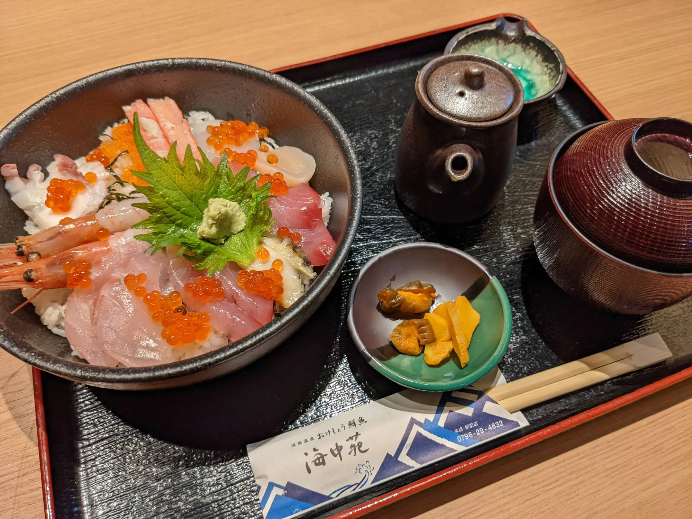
Tell me how far into the scene the crab stick meat @ x=173, y=125 sits, measured from the camera. (Unit: millimetres)
=> 292
Camera-to-sashimi slice @ x=87, y=299 range in millimetres?
=> 246
distance camera the pot lid @ x=470, y=90
(Unit: millimetres)
=> 257
the depth at the wooden chopsticks in millimetres?
=> 261
For this image, determine the depth of the point at x=639, y=274. (Unit: millimetres)
=> 235
What distance separates the pot lid @ x=470, y=90 from the crab stick meat @ x=173, y=125 in millimetres?
=> 164
How far from the camera would you say the small green pickle dish is in millimetres?
=> 287
